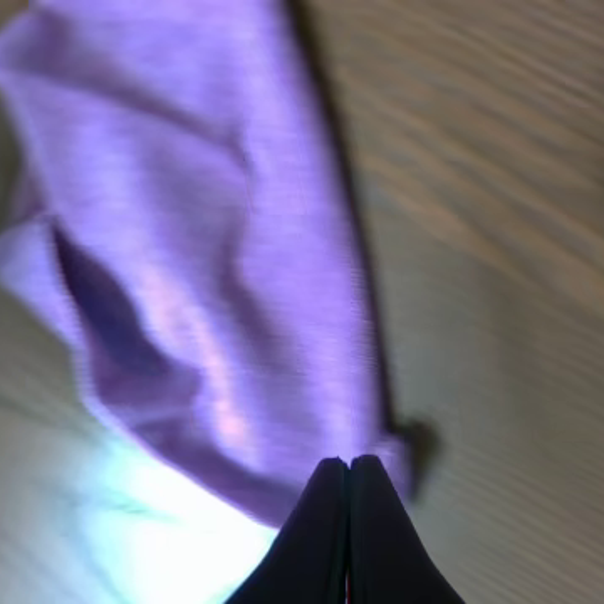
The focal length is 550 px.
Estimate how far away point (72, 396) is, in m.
0.290
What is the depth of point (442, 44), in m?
0.252
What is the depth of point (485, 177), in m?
0.251
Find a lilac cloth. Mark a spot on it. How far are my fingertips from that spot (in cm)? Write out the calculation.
Where the fingertips would meet: pixel (344, 499), depth ≈ 9.5 cm
Lilac cloth: pixel (173, 250), depth ≈ 26.4 cm
Forward = object depth - fingertip depth = 26.4 - 9.5 = 16.9 cm
Right of the fingertips ≈ -8.3 cm
Down from the fingertips ≈ -5.8 cm
Distance = √(forward² + right² + down²) = √(16.9² + (-8.3)² + (-5.8)²) = 19.7 cm
